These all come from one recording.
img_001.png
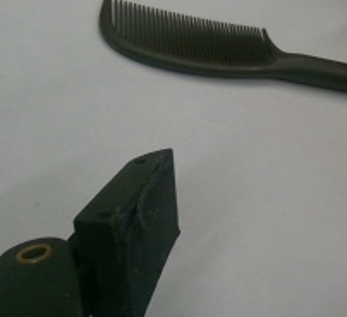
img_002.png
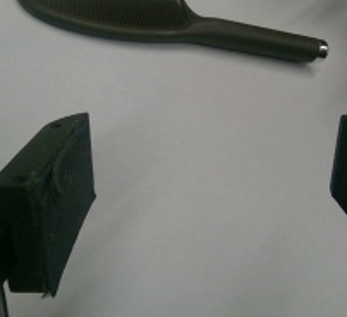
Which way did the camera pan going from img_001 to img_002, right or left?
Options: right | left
right
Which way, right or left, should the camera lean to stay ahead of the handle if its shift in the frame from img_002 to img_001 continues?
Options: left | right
right
